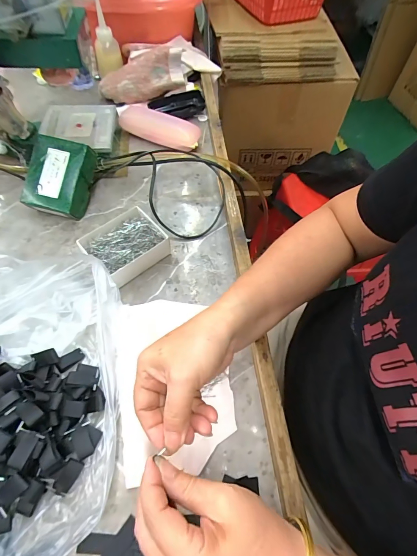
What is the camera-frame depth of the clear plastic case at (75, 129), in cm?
52.5
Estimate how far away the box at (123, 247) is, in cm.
43.7
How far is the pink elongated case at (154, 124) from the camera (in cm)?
56.6
